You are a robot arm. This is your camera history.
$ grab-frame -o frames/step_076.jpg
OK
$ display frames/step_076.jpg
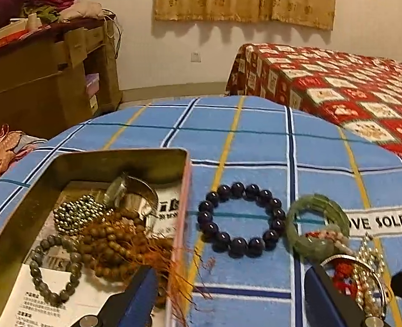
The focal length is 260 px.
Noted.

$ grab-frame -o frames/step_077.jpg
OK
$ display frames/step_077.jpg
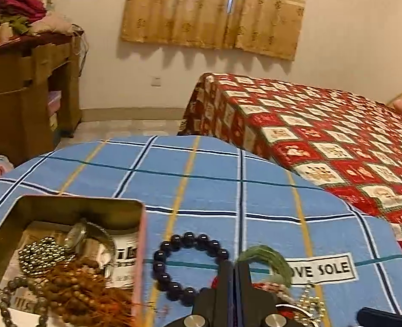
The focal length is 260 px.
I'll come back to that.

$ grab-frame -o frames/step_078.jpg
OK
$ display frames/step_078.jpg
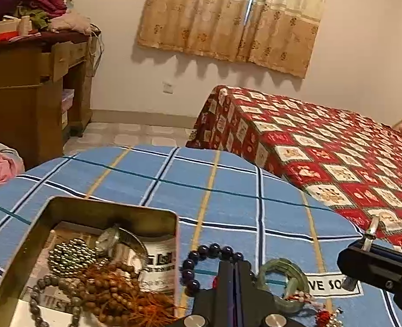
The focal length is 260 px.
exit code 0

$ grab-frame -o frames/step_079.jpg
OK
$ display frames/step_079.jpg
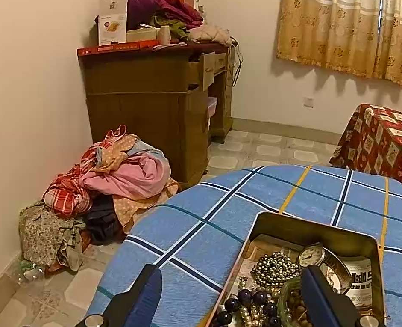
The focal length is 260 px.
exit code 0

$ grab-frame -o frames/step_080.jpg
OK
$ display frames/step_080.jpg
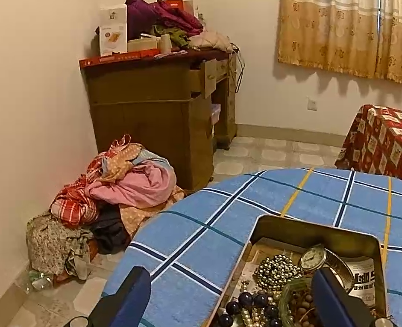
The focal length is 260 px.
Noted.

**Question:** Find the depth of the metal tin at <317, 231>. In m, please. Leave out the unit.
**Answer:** 0.274

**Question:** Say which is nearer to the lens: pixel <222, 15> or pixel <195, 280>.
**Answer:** pixel <195, 280>

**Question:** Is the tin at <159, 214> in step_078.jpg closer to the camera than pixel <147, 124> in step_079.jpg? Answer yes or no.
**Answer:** Yes

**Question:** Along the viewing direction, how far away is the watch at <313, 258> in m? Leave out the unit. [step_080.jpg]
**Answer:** 0.262

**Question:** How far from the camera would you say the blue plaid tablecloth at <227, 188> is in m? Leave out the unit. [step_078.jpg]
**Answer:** 0.402

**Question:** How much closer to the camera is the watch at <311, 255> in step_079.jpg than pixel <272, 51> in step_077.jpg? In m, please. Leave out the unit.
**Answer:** 1.848

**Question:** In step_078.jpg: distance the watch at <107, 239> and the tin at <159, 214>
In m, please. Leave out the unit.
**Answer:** 0.061

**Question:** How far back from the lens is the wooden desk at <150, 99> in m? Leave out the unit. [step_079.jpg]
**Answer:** 1.196

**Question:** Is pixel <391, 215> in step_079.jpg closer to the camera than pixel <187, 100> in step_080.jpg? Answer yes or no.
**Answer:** Yes

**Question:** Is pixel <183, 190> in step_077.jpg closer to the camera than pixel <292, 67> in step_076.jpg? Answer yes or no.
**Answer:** Yes

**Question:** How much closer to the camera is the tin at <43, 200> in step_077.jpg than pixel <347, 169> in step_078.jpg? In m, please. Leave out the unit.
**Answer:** 0.357

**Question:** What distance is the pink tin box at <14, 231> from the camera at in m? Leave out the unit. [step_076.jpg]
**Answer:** 0.177

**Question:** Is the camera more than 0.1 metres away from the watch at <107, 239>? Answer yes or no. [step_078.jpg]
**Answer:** Yes

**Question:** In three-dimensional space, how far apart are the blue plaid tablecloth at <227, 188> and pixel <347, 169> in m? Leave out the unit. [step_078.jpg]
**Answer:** 0.386

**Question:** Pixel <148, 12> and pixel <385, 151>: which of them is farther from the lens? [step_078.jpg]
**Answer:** pixel <148, 12>

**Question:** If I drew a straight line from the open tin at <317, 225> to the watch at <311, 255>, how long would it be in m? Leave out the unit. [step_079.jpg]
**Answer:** 0.036

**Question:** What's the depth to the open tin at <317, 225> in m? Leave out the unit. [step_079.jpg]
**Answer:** 0.272

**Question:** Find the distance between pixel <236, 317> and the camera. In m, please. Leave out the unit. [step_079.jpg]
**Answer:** 0.212

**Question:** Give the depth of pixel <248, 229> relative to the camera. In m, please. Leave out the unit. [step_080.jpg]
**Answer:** 0.331

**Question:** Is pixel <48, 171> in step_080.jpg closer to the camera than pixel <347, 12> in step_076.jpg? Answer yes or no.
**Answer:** Yes

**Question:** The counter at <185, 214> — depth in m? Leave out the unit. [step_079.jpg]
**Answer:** 0.346

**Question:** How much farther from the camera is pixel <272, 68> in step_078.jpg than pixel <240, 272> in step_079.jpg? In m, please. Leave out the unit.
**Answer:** 1.887

